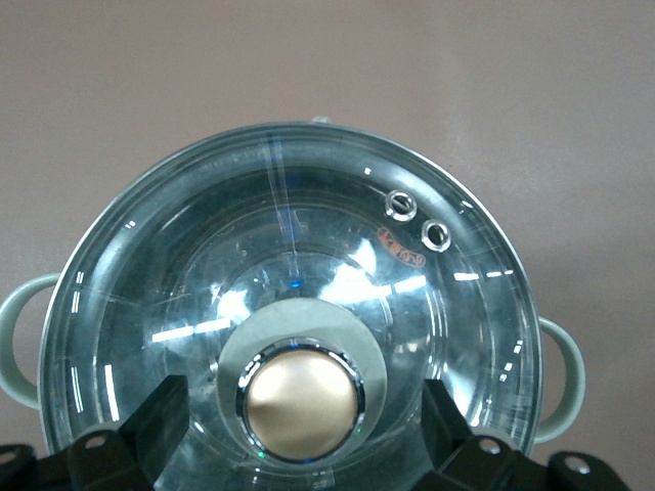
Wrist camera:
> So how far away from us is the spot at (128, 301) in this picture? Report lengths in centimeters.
19.6
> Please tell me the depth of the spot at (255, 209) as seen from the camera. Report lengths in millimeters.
202
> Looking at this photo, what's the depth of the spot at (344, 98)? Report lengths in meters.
0.336
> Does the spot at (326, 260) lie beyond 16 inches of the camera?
No.
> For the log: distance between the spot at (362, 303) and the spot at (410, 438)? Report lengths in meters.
0.074
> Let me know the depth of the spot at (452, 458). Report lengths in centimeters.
10.0
